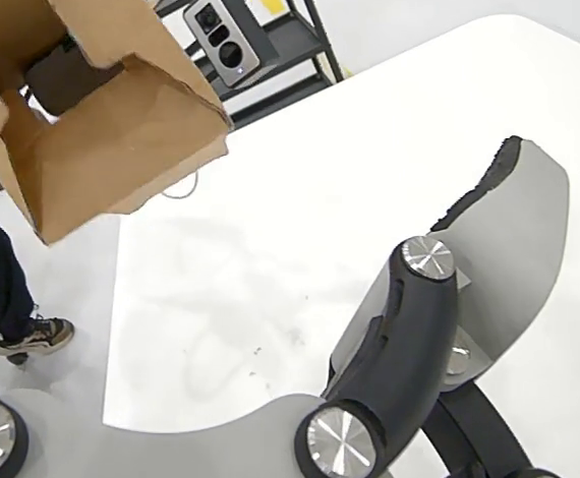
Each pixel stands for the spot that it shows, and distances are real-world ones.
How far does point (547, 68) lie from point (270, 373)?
43.9cm

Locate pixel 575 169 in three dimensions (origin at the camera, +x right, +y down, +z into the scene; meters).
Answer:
(0.244, -0.058, 0.479)

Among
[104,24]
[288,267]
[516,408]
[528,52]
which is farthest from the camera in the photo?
[528,52]

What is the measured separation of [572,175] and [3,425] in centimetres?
50.5

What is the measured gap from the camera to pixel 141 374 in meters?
0.497

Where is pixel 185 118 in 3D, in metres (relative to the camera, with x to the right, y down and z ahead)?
(-0.039, -0.038, 0.165)

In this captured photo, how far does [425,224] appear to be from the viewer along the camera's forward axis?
49.9 cm

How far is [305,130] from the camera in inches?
26.02

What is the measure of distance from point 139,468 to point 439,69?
65.0 centimetres

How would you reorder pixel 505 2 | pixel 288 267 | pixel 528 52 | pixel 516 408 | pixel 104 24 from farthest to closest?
pixel 505 2
pixel 528 52
pixel 288 267
pixel 516 408
pixel 104 24

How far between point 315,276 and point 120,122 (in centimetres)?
35.7

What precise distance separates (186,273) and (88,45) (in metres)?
0.444

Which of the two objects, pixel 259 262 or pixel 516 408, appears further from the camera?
pixel 259 262

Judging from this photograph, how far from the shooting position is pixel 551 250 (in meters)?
0.093

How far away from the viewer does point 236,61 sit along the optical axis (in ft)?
1.047

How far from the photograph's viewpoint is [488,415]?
97 millimetres

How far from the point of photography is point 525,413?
0.378m

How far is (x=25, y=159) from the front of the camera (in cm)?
16.2

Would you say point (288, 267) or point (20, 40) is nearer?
point (20, 40)

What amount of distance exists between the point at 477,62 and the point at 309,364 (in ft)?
1.360

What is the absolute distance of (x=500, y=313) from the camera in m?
0.094

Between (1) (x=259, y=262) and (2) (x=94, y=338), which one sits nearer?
(1) (x=259, y=262)

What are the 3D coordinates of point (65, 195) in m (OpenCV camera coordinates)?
(-0.082, -0.011, 0.164)
